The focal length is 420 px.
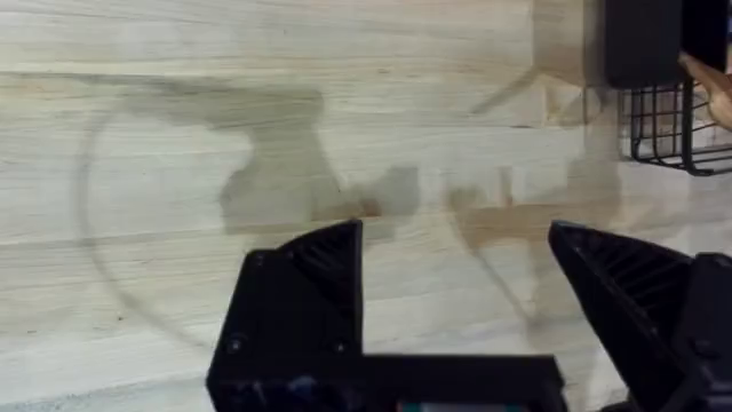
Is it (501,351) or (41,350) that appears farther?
(501,351)

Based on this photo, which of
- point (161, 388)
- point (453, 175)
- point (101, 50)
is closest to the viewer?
point (101, 50)

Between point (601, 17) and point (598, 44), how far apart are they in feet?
0.10

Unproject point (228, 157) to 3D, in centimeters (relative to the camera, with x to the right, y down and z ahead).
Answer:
(-12.5, -4.9, 38.8)

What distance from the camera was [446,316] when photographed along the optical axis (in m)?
0.48

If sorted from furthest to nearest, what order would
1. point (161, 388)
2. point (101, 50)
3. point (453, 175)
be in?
point (453, 175) > point (161, 388) > point (101, 50)

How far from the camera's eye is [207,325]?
15.74 inches

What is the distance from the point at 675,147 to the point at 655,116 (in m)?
0.06

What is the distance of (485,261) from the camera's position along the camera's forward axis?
0.49 m

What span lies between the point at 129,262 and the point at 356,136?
24.1cm

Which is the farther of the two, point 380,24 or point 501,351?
point 501,351

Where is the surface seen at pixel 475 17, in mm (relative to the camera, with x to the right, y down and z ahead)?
(122, -208, 450)

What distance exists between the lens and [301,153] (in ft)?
1.34

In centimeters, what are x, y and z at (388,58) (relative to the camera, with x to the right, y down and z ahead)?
(2.6, -15.4, 42.5)

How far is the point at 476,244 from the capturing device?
480 mm

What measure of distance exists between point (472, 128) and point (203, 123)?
0.28 metres

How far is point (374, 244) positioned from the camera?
0.44 meters

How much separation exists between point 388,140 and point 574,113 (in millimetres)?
242

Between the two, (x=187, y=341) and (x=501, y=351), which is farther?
(x=501, y=351)

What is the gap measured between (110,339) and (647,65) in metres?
0.57

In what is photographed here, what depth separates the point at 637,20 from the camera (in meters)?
0.41

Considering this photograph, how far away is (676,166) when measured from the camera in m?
0.48

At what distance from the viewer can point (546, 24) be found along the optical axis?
1.568 ft
